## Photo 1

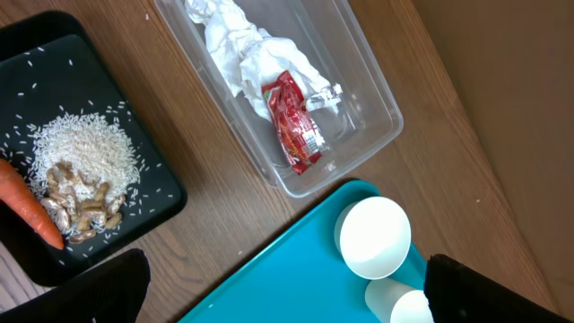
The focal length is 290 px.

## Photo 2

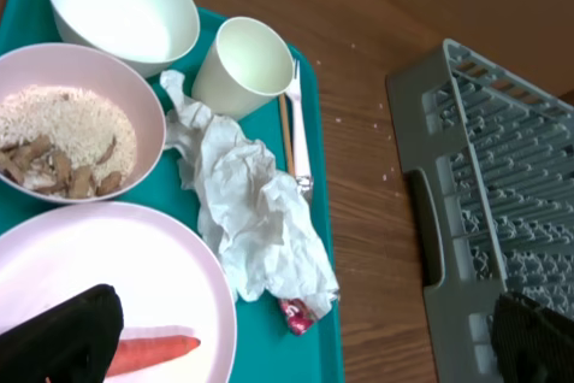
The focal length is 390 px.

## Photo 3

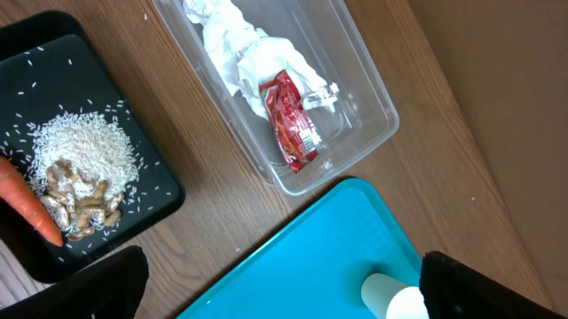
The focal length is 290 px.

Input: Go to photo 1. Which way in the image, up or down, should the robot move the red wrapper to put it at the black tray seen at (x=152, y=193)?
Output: down
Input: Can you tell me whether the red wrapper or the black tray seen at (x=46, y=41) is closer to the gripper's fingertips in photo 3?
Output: red wrapper
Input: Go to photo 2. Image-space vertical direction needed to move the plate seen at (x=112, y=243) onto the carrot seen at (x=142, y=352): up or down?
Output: down
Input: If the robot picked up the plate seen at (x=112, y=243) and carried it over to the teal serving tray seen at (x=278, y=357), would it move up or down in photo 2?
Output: down
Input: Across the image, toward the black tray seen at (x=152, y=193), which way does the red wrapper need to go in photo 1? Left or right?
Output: left
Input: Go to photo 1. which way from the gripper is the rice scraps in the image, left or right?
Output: left
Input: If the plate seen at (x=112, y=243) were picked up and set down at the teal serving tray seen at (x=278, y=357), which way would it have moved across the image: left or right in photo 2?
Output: right
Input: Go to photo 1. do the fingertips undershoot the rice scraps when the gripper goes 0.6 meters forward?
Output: Nope.
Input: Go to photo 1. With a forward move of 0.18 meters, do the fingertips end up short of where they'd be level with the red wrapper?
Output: Yep.
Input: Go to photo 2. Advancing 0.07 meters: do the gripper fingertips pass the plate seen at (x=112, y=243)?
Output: Nope.
